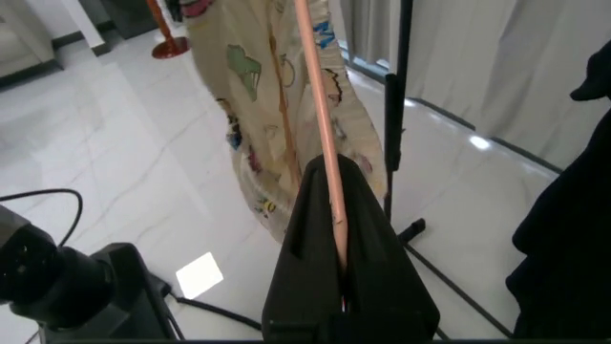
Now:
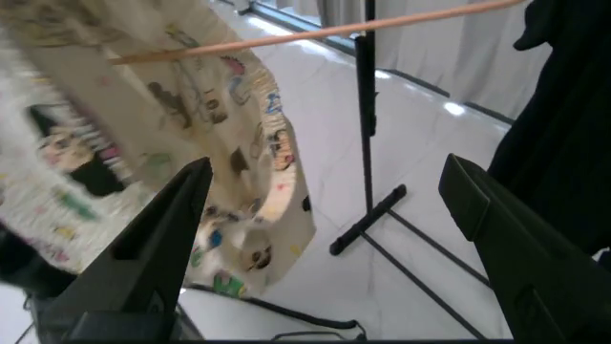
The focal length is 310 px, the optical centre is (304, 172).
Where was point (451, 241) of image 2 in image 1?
[470, 283]
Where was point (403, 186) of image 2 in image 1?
[422, 221]
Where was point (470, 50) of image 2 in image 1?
[499, 85]
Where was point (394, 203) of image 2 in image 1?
[412, 237]
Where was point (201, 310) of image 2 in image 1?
[208, 331]
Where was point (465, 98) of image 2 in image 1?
[491, 133]
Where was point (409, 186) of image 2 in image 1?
[428, 221]
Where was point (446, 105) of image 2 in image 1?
[471, 138]
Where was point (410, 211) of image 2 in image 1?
[429, 247]
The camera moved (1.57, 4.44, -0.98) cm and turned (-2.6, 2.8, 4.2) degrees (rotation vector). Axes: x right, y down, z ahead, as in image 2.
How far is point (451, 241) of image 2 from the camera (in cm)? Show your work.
Match in image 1: (470, 283)
Lens distortion: small
Corrected for the turn = (470, 283) rotated by (2.6, -2.8, -4.2) degrees = (456, 254)
Shift in y = 254 − 241 = 13 px
Pixels from centre = 254 − 172 = 82 px
Depth = (focal length × move down − pixels from centre × move ahead) ÷ shift = (310 × 4.44 − 82 × (-0.98)) ÷ 13 = (1376.4 − (-80.36)) ÷ 13 = 1456.76 ÷ 13 = 112.1 cm
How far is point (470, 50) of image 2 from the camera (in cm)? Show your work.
Match in image 1: (499, 85)
Lens distortion: small
Corrected for the turn = (499, 85) rotated by (2.6, -2.8, -4.2) degrees = (474, 59)
Shift in y = 59 − 50 = 9 px, too small to triangulate
Depth ≈ 133.0 cm
